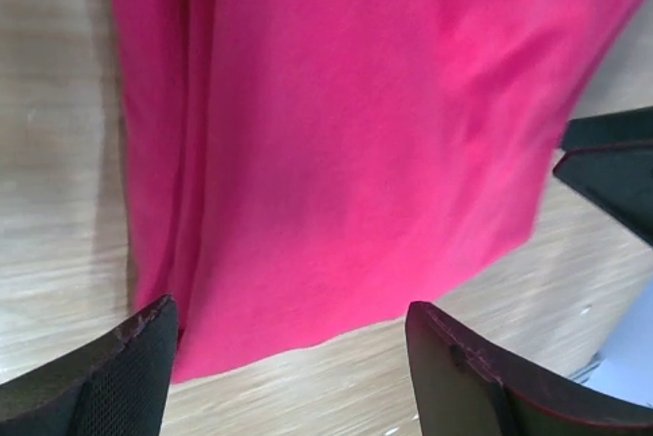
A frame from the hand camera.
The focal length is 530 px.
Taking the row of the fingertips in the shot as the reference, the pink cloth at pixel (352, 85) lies above it.
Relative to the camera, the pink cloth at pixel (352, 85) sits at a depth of 6.1 inches.
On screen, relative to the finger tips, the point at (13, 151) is higher.
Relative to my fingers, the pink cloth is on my right.
